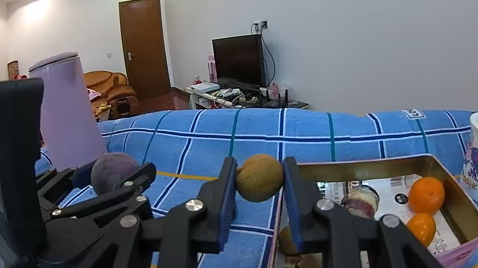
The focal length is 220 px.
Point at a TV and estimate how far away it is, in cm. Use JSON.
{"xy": [239, 59], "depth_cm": 198.6}
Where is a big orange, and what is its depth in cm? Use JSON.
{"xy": [426, 195], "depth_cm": 17.1}
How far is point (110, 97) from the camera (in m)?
2.827
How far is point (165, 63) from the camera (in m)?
4.250
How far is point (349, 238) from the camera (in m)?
0.057
